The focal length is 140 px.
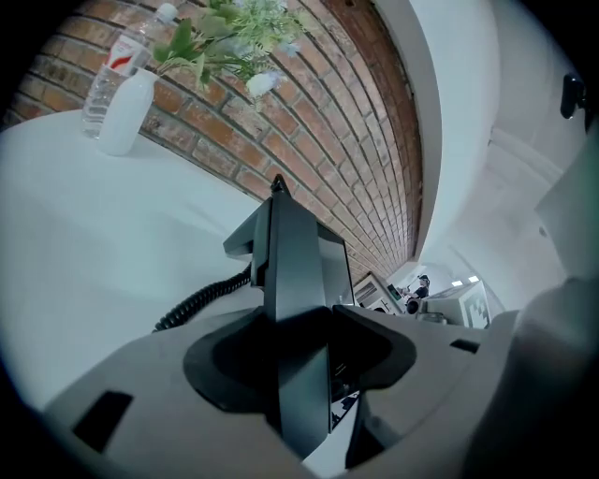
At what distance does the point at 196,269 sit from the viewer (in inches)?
5.03

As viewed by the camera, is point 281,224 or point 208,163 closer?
point 281,224

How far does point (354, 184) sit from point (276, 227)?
1.751 feet

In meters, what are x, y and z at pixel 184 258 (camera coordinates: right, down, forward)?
(-0.123, 0.022, 0.125)

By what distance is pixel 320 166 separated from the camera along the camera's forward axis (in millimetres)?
424

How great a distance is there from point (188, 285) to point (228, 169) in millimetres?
316

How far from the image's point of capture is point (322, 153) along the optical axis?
1.297 ft

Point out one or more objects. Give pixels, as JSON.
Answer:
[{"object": "clear water bottle", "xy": [112, 61]}]

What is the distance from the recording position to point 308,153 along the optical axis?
378 mm

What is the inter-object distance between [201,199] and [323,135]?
36.2cm

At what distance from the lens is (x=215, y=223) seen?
20.5cm

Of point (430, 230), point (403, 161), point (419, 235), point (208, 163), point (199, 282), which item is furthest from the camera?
point (419, 235)

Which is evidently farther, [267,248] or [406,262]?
[406,262]

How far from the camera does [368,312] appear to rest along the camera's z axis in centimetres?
9.1

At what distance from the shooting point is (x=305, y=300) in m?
0.099

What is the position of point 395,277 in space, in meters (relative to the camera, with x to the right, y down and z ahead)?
(1.760, 0.733, 2.315)

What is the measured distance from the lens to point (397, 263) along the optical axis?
1908 mm

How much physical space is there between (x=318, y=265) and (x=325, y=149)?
15.96 inches
